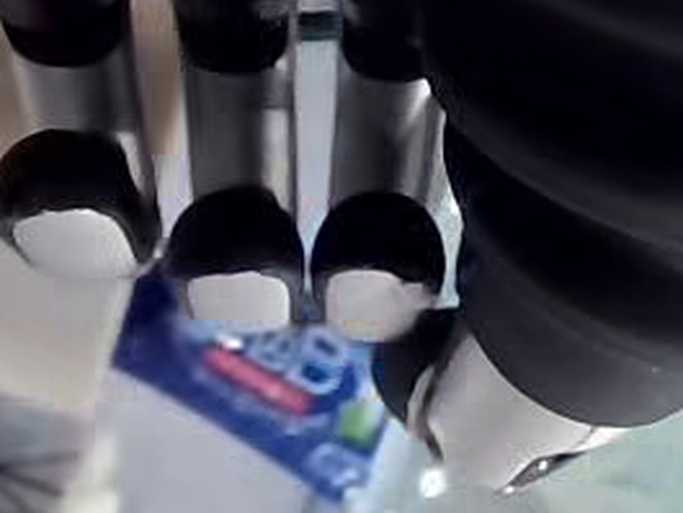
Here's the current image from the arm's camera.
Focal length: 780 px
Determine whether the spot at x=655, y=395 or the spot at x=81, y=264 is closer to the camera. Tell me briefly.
That's the spot at x=655, y=395.
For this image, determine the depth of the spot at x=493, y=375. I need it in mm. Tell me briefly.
Estimated at 93 mm.
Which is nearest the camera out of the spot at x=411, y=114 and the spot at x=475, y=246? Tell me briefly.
The spot at x=475, y=246 is in front.
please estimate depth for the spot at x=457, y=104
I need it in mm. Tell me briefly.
It's 68 mm away.
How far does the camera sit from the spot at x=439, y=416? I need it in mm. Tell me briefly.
It's 109 mm away.
